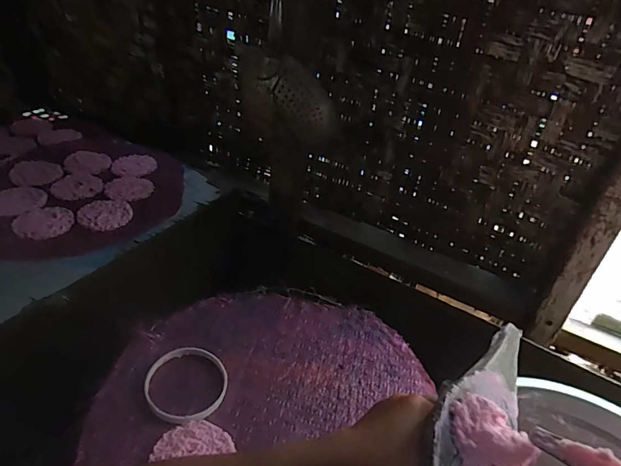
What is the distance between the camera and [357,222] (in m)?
0.90

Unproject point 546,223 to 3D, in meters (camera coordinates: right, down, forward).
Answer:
(0.403, -0.017, 0.700)

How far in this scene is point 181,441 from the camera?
1.336ft

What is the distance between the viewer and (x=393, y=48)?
707 mm

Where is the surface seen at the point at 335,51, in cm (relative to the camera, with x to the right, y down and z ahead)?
(4.6, -33.6, 76.0)

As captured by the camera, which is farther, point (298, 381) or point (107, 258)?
point (107, 258)

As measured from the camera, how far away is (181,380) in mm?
466

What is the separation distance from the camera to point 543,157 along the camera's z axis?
0.66 m

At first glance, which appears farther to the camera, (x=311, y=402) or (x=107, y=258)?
(x=107, y=258)

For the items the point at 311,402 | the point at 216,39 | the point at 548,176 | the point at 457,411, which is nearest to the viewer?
the point at 457,411

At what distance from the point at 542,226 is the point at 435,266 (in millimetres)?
224

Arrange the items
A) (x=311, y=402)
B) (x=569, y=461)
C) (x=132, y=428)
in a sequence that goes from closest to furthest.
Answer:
1. (x=569, y=461)
2. (x=132, y=428)
3. (x=311, y=402)

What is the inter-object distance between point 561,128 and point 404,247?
369 mm

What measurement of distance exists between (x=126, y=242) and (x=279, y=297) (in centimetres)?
24.1

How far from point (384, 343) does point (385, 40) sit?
0.51 m

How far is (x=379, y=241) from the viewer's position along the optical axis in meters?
0.90

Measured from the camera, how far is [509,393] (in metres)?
0.31

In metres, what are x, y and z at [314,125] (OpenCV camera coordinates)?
(0.006, -0.168, 0.640)

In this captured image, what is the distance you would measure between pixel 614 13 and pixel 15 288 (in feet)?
2.74

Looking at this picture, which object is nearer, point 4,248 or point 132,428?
point 132,428

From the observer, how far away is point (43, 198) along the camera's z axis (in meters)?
0.67

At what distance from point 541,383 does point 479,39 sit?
524 millimetres

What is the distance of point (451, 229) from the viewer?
815 millimetres
